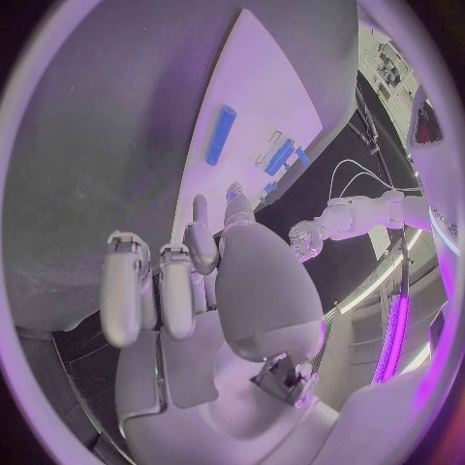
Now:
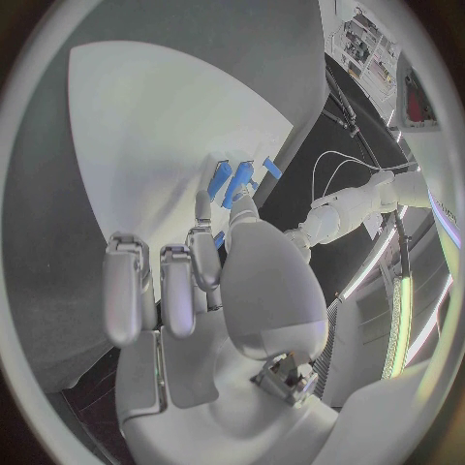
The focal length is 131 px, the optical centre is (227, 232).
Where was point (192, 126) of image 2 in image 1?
[270, 97]
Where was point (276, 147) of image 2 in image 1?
[307, 139]
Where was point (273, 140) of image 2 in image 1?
[307, 132]
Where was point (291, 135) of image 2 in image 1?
[320, 134]
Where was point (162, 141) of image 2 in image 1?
[254, 98]
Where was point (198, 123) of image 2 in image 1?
[273, 97]
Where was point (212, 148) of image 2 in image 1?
[273, 119]
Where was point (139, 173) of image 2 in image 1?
[235, 110]
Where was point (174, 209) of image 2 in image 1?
[237, 154]
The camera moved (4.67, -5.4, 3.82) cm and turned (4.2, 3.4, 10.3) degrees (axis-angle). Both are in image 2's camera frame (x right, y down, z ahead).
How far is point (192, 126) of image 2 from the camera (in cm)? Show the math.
In image 1: (270, 97)
Lens distortion: too large to triangulate
Depth by eye ≈ 8.5 cm
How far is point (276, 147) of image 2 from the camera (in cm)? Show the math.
In image 1: (307, 139)
Lens distortion: too large to triangulate
Depth by eye ≈ 26.7 cm
